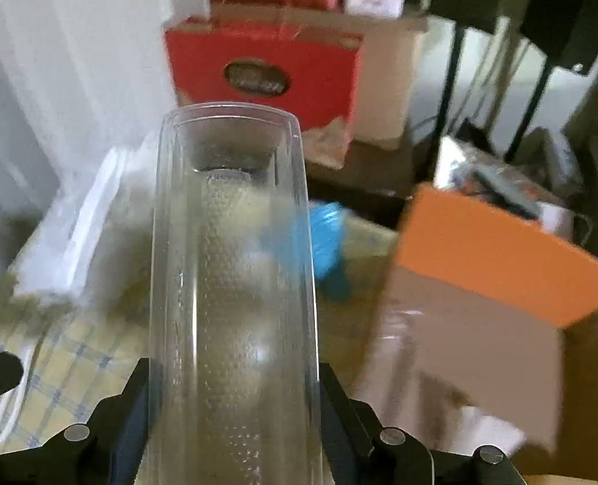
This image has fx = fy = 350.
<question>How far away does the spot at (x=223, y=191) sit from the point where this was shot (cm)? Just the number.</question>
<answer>13.8</answer>
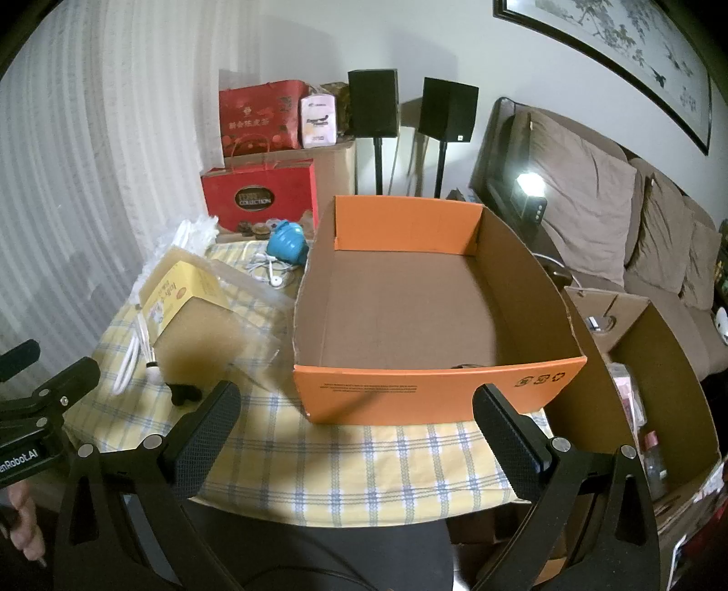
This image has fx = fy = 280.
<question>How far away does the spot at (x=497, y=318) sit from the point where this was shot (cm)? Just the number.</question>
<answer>33.2</answer>
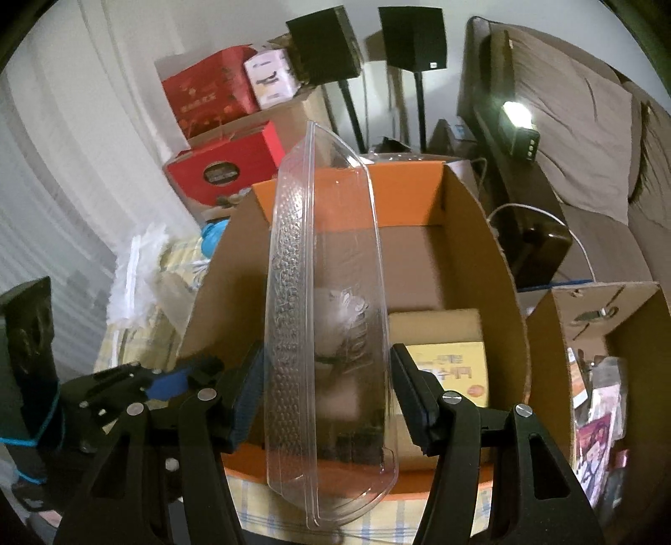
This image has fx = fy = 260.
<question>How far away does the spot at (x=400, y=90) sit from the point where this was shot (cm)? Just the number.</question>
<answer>74.3</answer>
